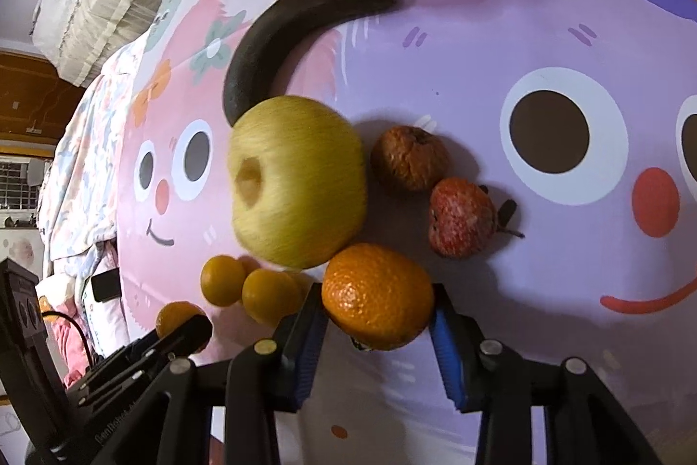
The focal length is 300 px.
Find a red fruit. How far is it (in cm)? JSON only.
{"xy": [460, 218], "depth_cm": 10.5}
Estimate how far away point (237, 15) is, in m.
0.197
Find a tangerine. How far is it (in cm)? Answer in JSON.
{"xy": [377, 296], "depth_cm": 9.8}
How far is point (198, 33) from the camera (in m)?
0.221
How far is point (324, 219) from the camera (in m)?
0.101
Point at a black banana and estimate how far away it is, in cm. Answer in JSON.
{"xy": [299, 27], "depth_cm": 15.0}
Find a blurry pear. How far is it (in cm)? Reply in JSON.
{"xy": [297, 182], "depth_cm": 9.5}
